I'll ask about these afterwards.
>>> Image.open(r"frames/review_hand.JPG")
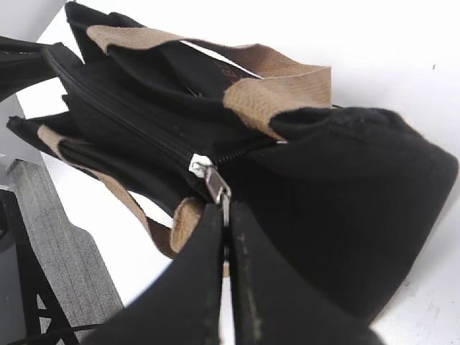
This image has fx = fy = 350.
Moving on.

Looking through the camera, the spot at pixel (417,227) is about 243mm away.
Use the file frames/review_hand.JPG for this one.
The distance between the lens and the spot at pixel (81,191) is 485mm.
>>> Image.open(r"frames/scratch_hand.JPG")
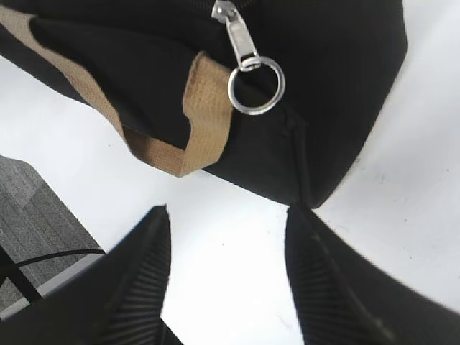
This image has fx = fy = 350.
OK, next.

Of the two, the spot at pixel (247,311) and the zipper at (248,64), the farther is the spot at pixel (247,311).
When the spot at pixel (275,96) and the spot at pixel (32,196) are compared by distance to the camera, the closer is the spot at pixel (275,96).
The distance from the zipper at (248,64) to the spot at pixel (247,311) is 245mm.
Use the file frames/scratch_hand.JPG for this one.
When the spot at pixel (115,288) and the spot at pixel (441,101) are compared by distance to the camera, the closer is the spot at pixel (115,288).
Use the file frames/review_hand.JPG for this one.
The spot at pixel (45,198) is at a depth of 1602mm.
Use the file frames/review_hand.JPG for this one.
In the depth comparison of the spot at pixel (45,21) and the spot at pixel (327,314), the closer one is the spot at pixel (327,314).
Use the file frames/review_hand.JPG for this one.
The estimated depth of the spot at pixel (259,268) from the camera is 80mm.
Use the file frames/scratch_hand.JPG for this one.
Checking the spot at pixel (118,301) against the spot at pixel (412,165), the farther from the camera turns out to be the spot at pixel (412,165).
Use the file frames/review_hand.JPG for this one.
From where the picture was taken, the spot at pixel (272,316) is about 62mm away.
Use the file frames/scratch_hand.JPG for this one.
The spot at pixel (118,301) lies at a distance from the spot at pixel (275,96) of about 121mm.
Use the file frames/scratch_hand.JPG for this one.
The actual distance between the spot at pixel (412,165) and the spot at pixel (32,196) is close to 1263mm.
